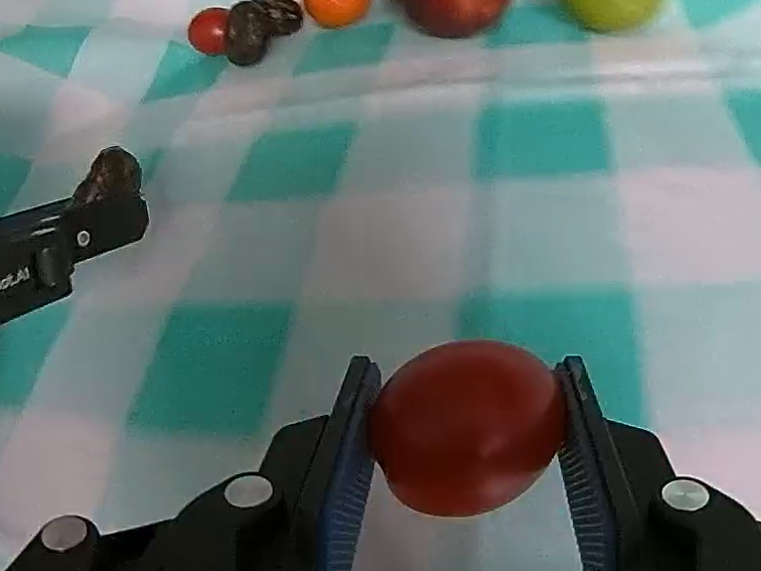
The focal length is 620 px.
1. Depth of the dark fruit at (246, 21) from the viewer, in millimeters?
351
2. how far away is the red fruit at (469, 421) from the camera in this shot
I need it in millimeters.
100
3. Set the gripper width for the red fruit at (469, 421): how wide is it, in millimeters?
35
